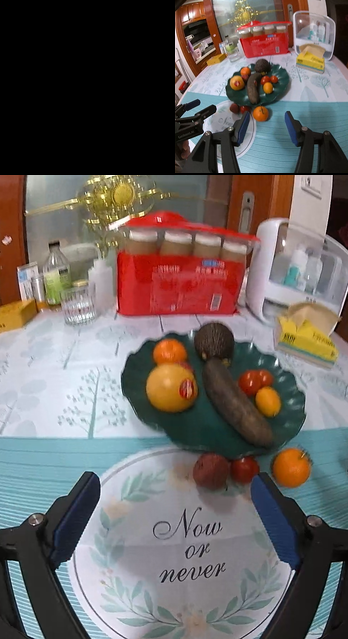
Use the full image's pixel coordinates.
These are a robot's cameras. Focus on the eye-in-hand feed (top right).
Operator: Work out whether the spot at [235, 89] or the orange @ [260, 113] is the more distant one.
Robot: The spot at [235, 89].
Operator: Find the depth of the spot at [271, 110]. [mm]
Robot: 222 mm.
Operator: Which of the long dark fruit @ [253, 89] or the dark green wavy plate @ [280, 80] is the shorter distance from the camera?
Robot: The long dark fruit.
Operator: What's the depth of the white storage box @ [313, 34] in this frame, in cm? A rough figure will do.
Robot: 35 cm.
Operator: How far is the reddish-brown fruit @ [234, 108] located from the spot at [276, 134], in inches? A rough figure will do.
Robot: 5 in.
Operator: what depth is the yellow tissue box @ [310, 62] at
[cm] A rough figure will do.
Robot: 29 cm.
